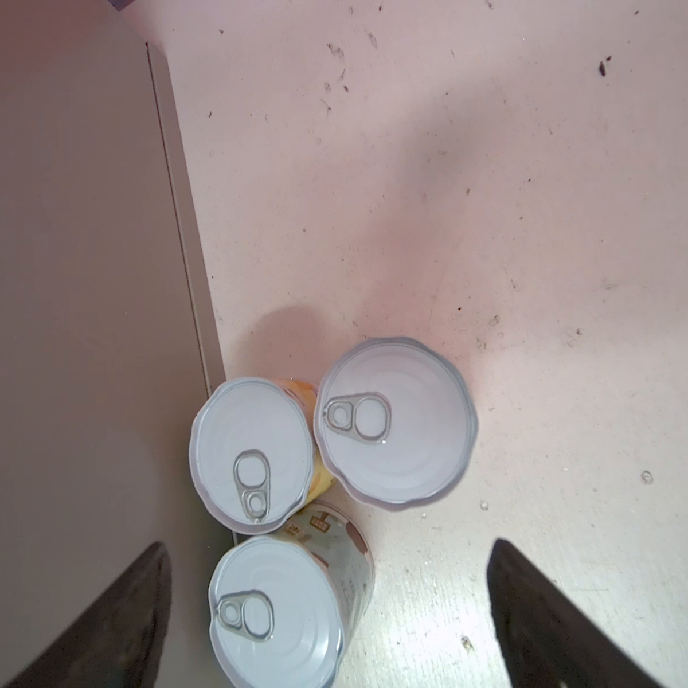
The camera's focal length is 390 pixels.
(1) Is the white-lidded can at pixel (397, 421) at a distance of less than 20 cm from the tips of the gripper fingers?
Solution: yes
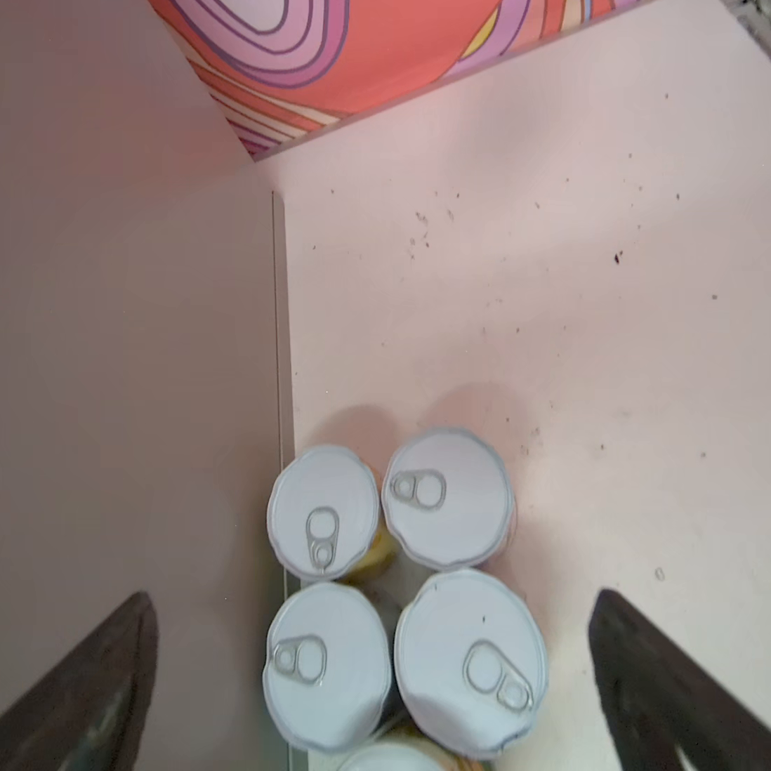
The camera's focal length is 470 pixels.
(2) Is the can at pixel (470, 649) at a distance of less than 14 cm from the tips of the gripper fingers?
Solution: no
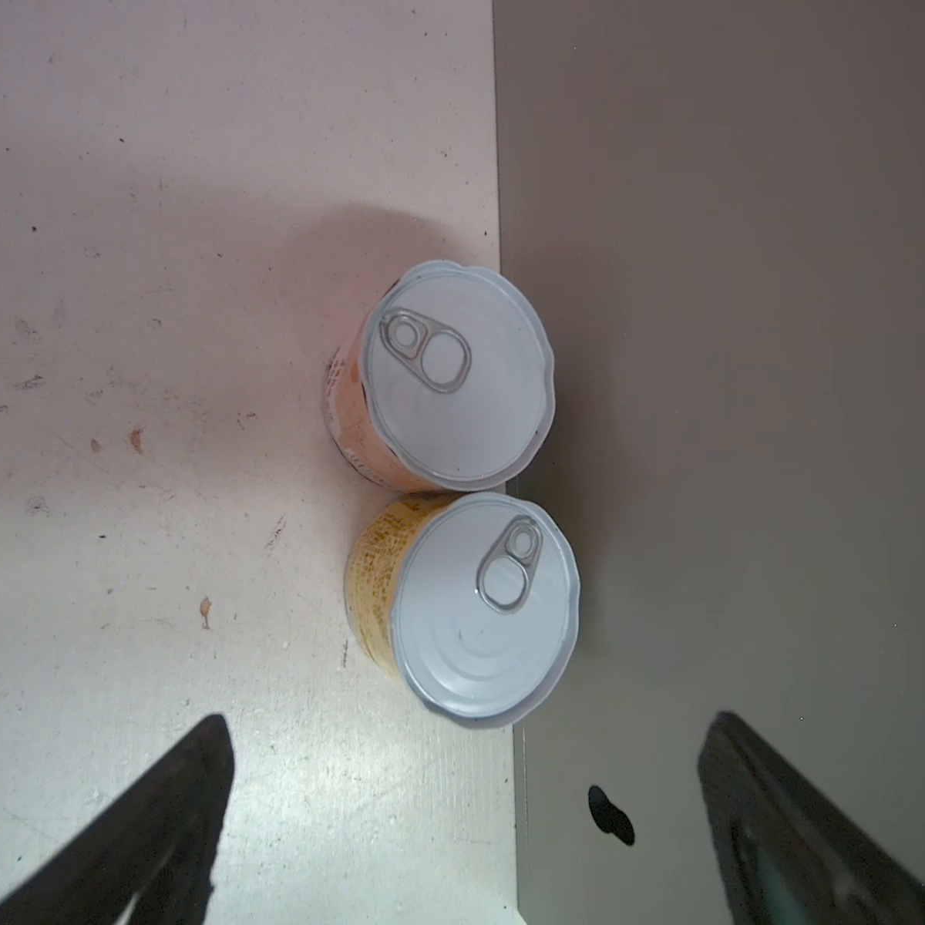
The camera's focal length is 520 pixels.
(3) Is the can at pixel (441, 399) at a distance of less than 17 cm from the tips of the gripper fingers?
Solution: yes
